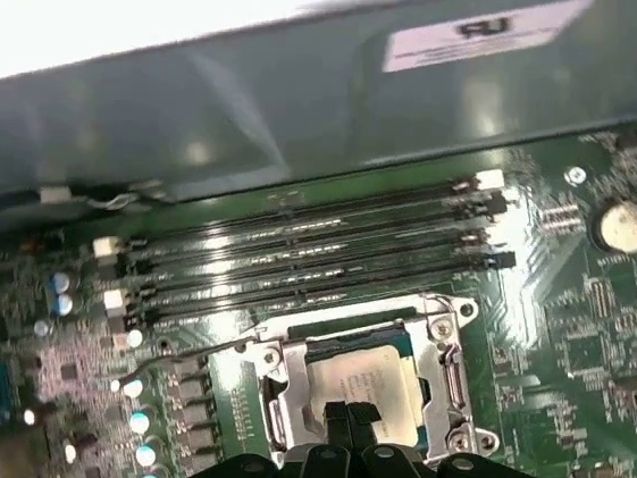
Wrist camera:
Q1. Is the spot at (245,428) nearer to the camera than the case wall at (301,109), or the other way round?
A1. case wall at (301,109)

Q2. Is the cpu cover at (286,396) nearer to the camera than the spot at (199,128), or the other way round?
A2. spot at (199,128)

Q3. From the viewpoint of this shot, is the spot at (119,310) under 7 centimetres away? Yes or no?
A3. No.

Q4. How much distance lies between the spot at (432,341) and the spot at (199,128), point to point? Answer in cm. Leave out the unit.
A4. 12.2

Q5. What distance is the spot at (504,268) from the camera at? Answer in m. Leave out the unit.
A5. 0.172

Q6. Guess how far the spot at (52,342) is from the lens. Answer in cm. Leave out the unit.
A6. 18.9

